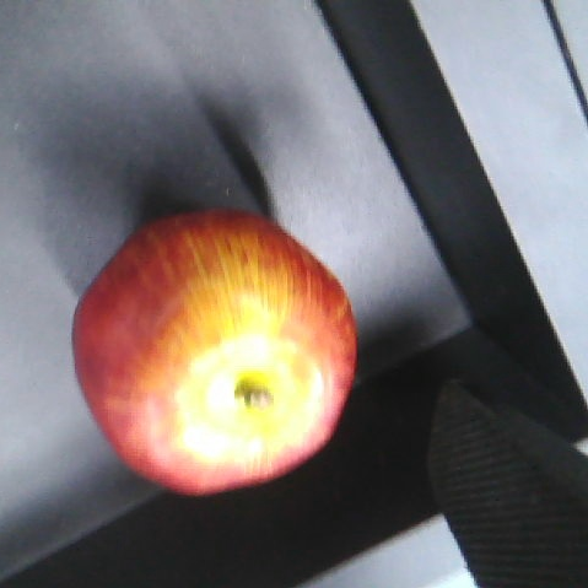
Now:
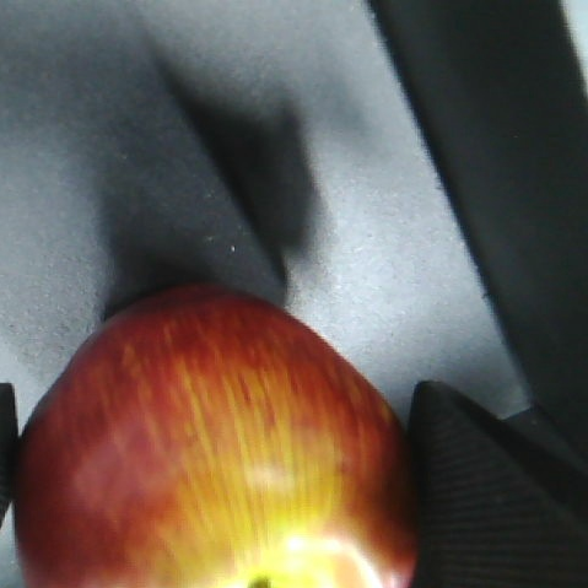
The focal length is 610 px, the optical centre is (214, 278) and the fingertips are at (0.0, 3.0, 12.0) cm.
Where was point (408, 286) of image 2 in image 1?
[363, 220]
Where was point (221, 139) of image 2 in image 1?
[226, 124]
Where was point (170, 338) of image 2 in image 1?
[178, 223]
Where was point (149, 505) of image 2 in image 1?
[167, 312]
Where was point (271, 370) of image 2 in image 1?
[246, 233]
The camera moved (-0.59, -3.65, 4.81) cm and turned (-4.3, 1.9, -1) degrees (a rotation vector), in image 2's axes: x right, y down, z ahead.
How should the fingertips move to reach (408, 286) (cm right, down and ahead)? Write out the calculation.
Match in image 1: (363, 220)
Lens distortion: small
With the camera's turn undone = (363, 220) rotated by (4.3, -1.9, 1) degrees = (344, 176)
Disparity in y = 176 − 286 = -110 px
Pixels from centre = 176 − 278 = -102 px
Depth = (focal length × move down − pixels from centre × move ahead) / disparity = (610 × (-3.65) − (-102) × 4.81) / (-110) = (-2226.5 − (-490.62)) / (-110) = -1735.88 / (-110) = 15.8 cm
Right of the camera = (x − centre x) × depth / focal length = (408 − 214) × 15.8 / 610 = 5.0 cm
Down from the camera = (y − centre y) × depth / focal length = (286 − 278) × 15.8 / 610 = 0.2 cm
From the fingertips = (right, down, depth) − fingertips = (5.0, 0.2, 15.8) − (0.0, 3.0, 12.0) = (5.0, -2.8, 3.8) cm
Between the fingers? no
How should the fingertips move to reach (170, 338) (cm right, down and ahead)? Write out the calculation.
Match in image 1: (178, 223)
Lens distortion: small
With the camera's turn undone = (178, 223) rotated by (4.3, -1.9, 1) degrees = (159, 175)
Disparity in y = 175 − 338 = -163 px
Pixels from centre = 175 − 278 = -103 px
Depth = (focal length × move down − pixels from centre × move ahead) / disparity = (610 × (-3.65) − (-103) × 4.81) / (-163) = (-2226.5 − (-495.43)) / (-163) = -1731.07 / (-163) = 10.6 cm
Right of the camera = (x − centre x) × depth / focal length = (170 − 214) × 10.6 / 610 = -0.8 cm
Down from the camera = (y − centre y) × depth / focal length = (338 − 278) × 10.6 / 610 = 1.0 cm
From the fingertips = (right, down, depth) − fingertips = (-0.8, 1.0, 10.6) − (0.0, 3.0, 12.0) = (-0.8, -2.0, -1.4) cm
Between the fingers? no
